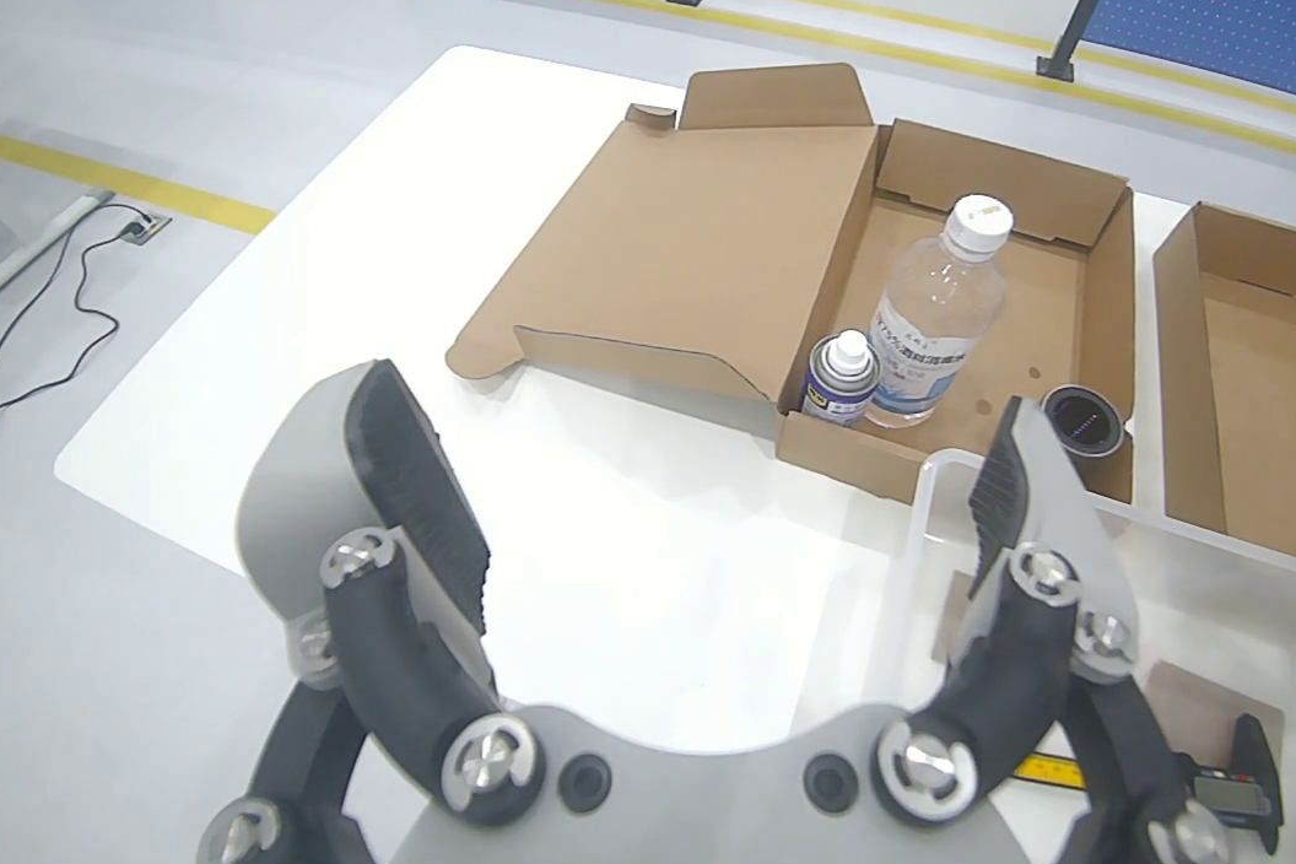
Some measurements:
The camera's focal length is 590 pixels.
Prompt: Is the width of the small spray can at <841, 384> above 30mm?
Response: yes

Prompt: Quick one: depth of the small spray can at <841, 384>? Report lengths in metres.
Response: The depth is 0.343m.

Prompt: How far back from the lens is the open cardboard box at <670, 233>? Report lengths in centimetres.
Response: Roughly 49.6cm from the viewpoint.

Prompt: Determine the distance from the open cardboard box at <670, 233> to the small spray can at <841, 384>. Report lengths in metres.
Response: About 0.224m apart.

